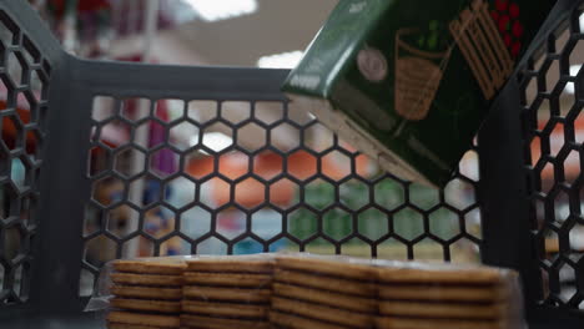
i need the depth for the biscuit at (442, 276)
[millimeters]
The camera is 333 millimeters from the biscuit at (442, 276).
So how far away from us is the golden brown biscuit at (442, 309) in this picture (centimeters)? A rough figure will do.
Estimated at 33 centimeters.
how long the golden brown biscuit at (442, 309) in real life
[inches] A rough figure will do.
2 inches end to end.
